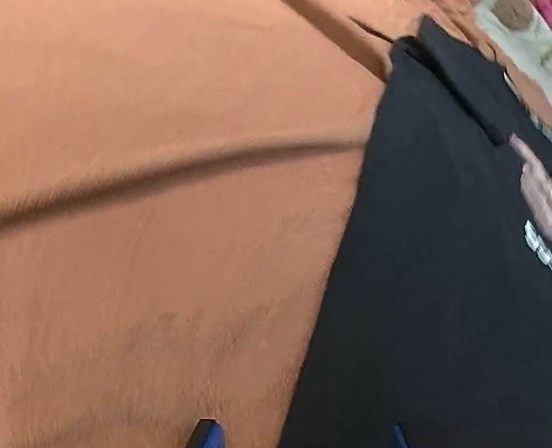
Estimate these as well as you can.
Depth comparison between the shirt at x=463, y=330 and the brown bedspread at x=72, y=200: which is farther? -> the shirt
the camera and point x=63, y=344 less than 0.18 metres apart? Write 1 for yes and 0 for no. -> 1
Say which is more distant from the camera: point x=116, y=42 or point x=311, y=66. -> point x=311, y=66
